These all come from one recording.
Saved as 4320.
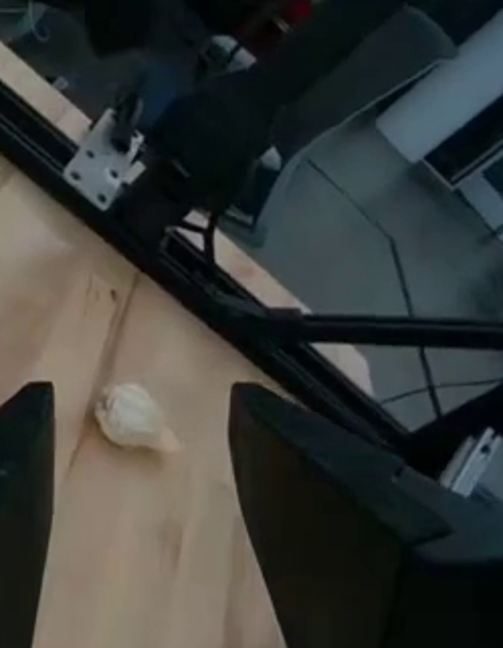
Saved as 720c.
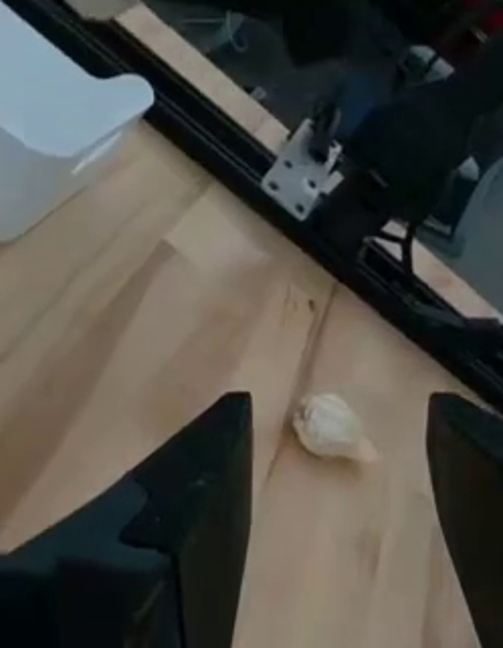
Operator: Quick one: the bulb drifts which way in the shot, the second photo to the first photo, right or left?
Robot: left
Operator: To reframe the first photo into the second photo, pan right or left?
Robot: left
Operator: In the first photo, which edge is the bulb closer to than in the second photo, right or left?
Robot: left
